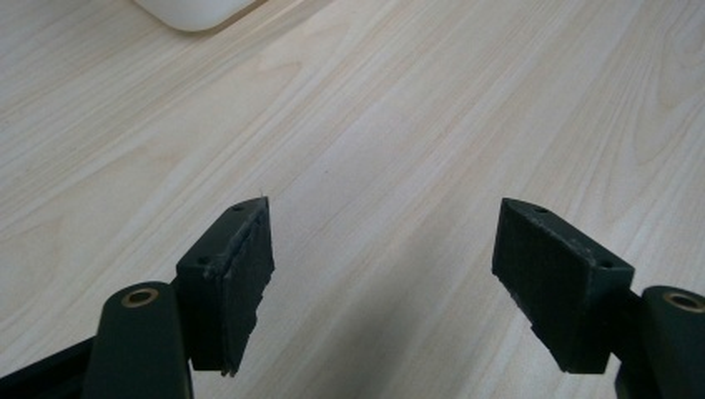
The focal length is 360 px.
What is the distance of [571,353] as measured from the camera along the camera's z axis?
72mm

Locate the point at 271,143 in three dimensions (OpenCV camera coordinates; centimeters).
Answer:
(-3.8, -2.7, 17.1)

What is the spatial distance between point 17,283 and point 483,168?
198mm

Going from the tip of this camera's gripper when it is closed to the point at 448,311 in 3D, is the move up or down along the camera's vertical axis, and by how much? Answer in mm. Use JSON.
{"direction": "down", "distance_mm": 35}

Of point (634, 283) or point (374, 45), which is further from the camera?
point (374, 45)

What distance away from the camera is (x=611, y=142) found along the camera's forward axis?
0.175m

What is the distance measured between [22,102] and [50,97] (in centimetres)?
1.3

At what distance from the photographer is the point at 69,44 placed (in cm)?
19.8

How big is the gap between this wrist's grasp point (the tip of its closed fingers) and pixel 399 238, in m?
0.040

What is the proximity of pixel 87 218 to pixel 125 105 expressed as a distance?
0.062 m

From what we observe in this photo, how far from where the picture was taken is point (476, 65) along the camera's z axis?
0.196 m

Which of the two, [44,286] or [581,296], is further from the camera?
[44,286]

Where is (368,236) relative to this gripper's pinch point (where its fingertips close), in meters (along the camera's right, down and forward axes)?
(-0.003, 0.008, 0.037)

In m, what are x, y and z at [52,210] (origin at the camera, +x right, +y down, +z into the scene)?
(-0.129, 0.004, 0.153)

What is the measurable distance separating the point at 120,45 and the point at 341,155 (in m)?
0.142

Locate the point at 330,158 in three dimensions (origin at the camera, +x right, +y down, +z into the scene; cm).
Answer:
(-1.1, -1.9, 16.8)

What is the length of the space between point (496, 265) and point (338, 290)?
62 mm

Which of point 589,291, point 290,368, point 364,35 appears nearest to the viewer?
point 589,291

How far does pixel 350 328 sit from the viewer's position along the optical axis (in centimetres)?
13.5

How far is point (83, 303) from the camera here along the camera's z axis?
5.37 inches

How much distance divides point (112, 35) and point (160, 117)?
0.071m

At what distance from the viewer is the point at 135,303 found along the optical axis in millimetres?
66

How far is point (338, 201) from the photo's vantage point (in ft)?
0.518

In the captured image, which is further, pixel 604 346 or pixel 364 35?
pixel 364 35

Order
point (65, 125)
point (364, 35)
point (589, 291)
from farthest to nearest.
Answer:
point (364, 35), point (65, 125), point (589, 291)

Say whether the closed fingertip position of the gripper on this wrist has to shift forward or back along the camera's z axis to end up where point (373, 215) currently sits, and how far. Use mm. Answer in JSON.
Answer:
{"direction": "forward", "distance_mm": 42}

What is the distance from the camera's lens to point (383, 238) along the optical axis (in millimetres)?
151
